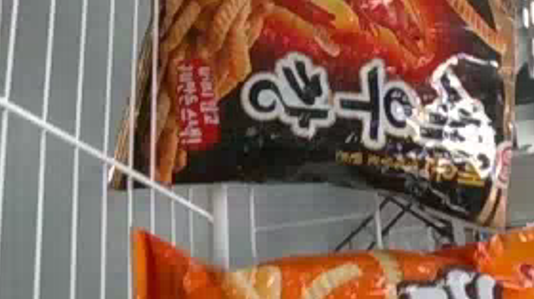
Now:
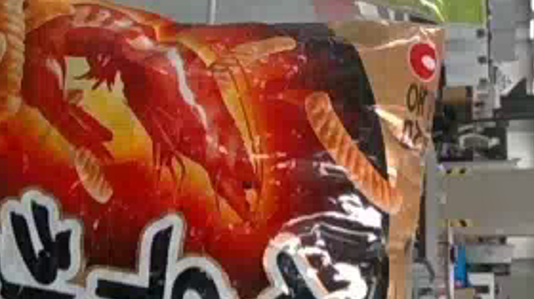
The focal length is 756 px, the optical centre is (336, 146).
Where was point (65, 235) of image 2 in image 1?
[317, 76]
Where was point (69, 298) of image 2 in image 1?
[325, 111]
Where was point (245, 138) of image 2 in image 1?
[410, 12]
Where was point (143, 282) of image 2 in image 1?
[366, 98]
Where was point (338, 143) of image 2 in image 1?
[465, 11]
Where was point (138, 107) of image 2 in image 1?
out of view
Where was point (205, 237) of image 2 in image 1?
[397, 70]
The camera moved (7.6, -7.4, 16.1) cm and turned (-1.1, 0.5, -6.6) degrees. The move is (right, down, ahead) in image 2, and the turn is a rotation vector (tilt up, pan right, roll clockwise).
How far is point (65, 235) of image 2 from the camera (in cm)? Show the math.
In image 1: (317, 76)
Lens distortion: small
With the camera's turn undone = (317, 76) rotated by (1.1, -0.5, 6.6) degrees = (319, 59)
Shift in x = 319 - 65 = 254 px
Pixels from centre = 319 - 336 = -17 px
Depth = (focal length * move right - pixels from centre * move ahead) / shift = (756 * 7.6 - (-17) * 16.1) / 254 = (5745.6 - (-273.7)) / 254 = 6019.3 / 254 = 23.7 cm
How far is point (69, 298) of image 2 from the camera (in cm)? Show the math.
In image 1: (325, 111)
Lens distortion: small
With the camera's turn undone = (325, 111) rotated by (1.1, -0.5, 6.6) degrees = (323, 95)
Shift in x = 323 - 69 = 254 px
Pixels from centre = 323 - 336 = -13 px
Depth = (focal length * move right - pixels from centre * move ahead) / shift = (756 * 7.6 - (-13) * 16.1) / 254 = (5745.6 - (-209.3)) / 254 = 5954.9 / 254 = 23.4 cm
